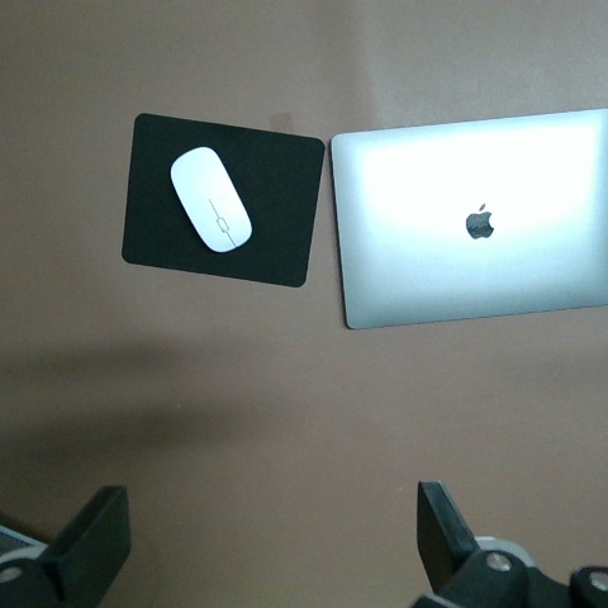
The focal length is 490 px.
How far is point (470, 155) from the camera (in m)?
0.521
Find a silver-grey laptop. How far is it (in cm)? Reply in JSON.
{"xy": [484, 218], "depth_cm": 53.0}
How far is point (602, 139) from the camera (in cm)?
51.9
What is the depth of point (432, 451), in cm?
57.4
